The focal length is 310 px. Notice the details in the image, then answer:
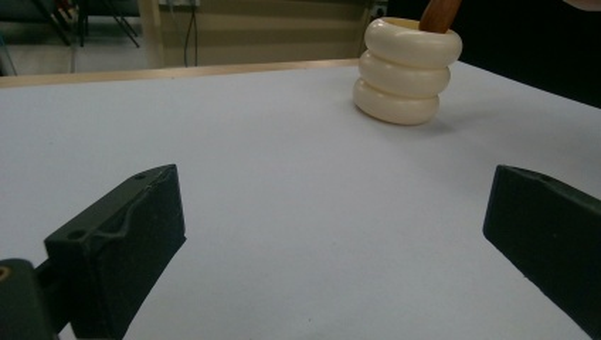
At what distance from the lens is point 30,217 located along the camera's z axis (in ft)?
0.590

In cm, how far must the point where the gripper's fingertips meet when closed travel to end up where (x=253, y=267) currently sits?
8.2

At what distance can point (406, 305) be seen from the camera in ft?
0.523

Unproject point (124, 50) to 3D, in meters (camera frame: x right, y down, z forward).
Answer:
(-1.518, -1.034, 2.642)

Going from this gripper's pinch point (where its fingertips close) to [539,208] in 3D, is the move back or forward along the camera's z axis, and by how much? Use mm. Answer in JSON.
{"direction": "back", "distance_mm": 33}

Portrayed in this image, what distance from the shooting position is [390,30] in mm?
307

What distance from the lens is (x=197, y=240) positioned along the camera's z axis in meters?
0.180

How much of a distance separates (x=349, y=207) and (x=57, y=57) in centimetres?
299.7

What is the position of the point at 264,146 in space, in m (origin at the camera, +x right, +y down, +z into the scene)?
(-0.031, -0.020, 0.273)

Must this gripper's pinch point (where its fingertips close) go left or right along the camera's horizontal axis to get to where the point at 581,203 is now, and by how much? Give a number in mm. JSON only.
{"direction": "right", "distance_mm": 54}

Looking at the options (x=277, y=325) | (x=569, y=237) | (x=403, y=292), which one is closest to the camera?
(x=569, y=237)

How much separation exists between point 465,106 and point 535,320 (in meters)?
0.325

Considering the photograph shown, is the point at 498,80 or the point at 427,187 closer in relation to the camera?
the point at 427,187

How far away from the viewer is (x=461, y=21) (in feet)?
2.387

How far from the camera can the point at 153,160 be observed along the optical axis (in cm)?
23.8

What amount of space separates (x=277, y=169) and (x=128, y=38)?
338.4 cm

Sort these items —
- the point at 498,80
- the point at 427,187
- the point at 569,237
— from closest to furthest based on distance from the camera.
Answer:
the point at 569,237 → the point at 427,187 → the point at 498,80

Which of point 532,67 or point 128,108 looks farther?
point 532,67

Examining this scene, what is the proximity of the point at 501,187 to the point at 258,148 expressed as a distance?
0.205m

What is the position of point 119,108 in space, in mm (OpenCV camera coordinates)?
(-178, -60, 302)

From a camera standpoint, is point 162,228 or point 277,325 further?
point 277,325

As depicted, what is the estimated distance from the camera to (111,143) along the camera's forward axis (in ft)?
0.821

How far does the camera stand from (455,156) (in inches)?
11.74

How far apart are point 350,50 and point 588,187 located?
5.458ft

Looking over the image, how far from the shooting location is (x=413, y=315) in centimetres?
15.5

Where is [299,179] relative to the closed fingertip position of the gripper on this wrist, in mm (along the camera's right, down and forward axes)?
(-10, 1, 127)
